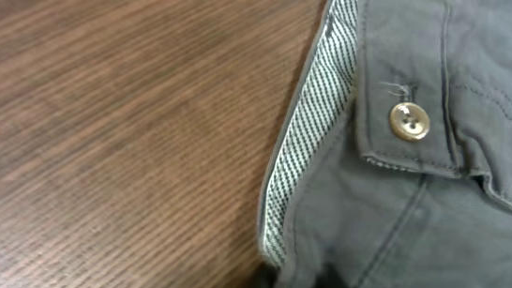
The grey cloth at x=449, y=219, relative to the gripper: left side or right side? My answer: right.
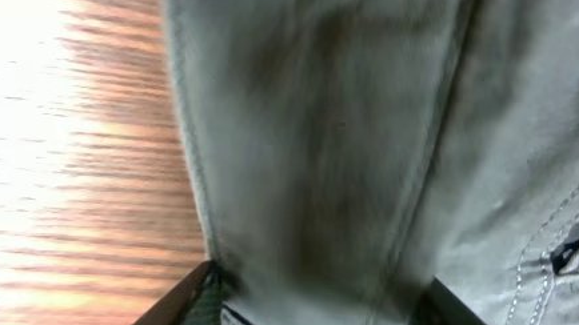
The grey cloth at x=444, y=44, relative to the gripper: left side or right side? My answer: right.
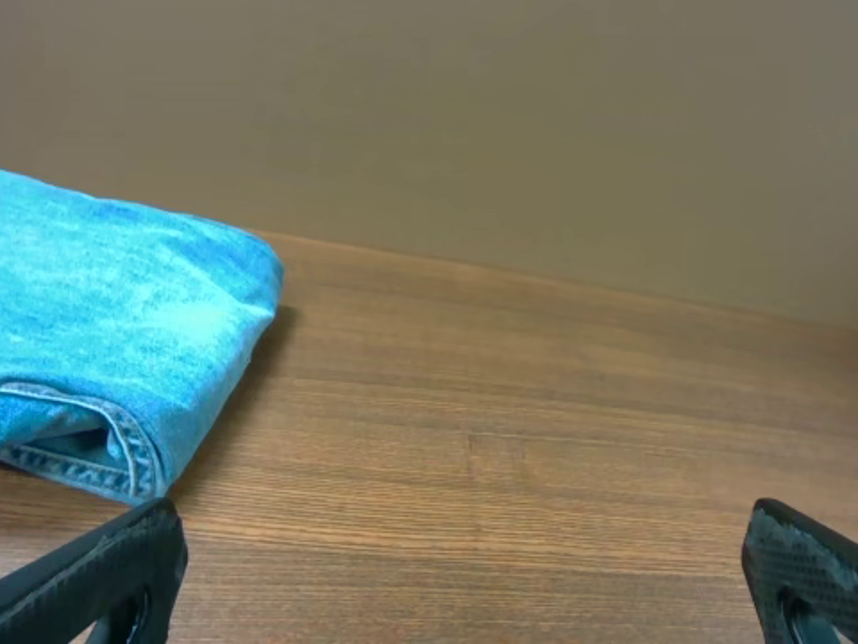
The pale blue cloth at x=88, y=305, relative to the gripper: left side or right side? My answer: left.
